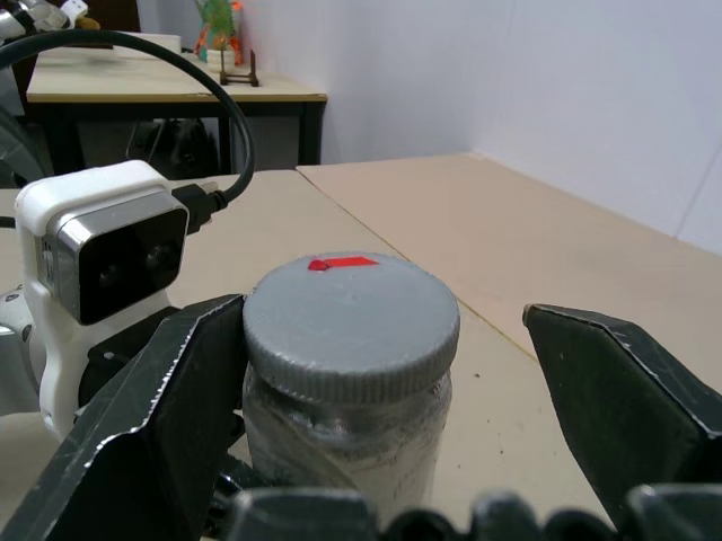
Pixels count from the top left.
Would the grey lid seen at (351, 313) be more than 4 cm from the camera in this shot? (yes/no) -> Yes.
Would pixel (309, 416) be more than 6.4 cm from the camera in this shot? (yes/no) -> Yes.
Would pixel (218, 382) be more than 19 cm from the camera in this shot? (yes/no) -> No.
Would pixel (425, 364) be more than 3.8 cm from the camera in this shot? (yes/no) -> Yes.
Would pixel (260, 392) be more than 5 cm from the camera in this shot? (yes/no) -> Yes.
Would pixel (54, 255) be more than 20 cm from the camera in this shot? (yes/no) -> No.
